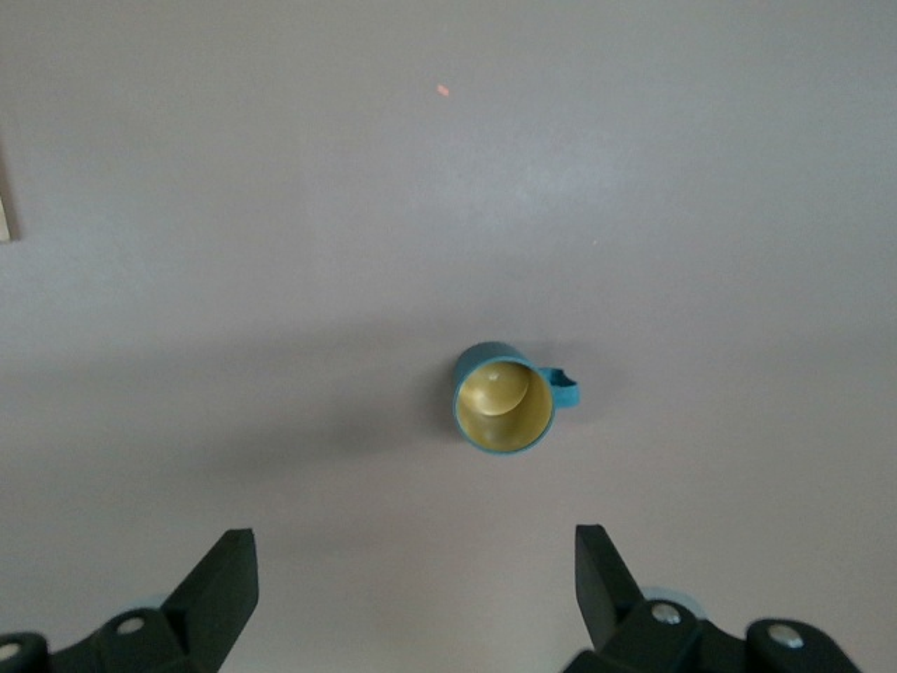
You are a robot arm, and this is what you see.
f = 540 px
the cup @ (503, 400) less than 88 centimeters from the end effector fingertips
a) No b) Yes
b
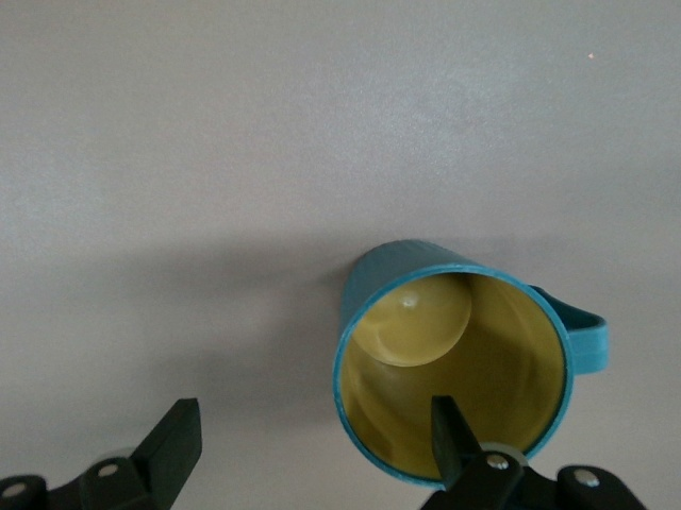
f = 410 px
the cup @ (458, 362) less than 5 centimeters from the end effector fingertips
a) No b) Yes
a
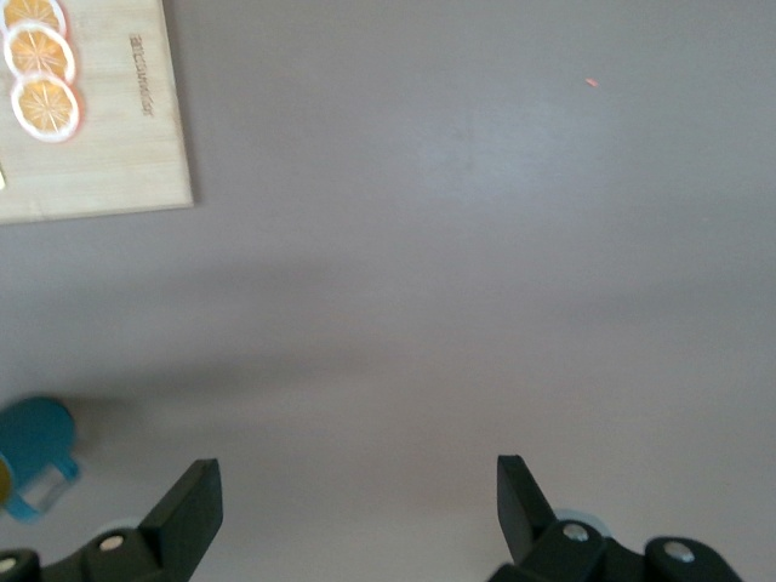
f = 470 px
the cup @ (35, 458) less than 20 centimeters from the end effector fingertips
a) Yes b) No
b
